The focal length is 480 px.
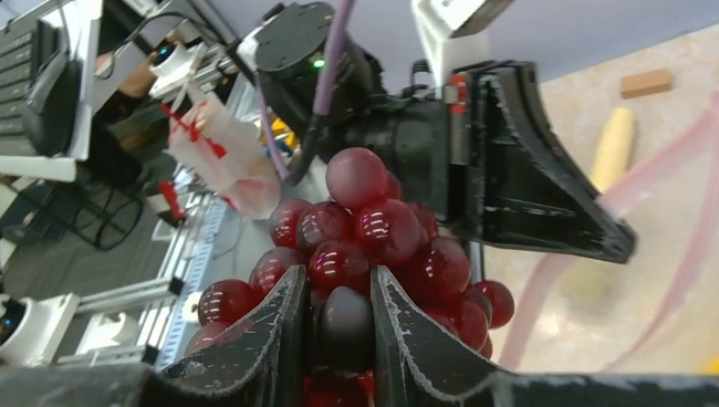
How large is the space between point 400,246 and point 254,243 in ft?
2.147

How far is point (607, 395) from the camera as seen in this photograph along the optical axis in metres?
0.033

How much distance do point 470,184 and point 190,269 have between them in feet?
2.188

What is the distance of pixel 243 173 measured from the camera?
2.468 feet

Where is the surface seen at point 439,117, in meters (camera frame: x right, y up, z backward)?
(0.044, 0.047, -0.262)

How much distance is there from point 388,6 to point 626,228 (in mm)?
514

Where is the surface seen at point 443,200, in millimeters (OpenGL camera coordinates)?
(48, 1, -276)

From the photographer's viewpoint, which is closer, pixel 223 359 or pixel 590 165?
pixel 223 359

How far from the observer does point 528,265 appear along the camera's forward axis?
0.508m

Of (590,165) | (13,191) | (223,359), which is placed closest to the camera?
(223,359)

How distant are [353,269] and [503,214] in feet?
0.544

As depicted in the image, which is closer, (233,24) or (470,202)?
(470,202)

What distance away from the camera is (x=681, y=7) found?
0.611 metres

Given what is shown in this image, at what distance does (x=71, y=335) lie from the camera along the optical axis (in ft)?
2.845

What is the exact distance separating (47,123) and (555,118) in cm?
57.3

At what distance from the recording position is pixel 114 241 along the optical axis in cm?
276.0

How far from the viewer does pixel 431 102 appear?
0.290 meters

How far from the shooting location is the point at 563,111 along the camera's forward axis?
0.607 metres

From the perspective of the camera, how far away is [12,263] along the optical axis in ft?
10.999

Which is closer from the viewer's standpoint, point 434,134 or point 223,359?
point 223,359

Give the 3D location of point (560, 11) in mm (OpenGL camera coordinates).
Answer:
(267, 255, -639)

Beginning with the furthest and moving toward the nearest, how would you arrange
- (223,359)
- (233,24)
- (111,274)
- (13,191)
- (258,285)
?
1. (13,191)
2. (111,274)
3. (233,24)
4. (258,285)
5. (223,359)

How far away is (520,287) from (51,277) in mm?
3217
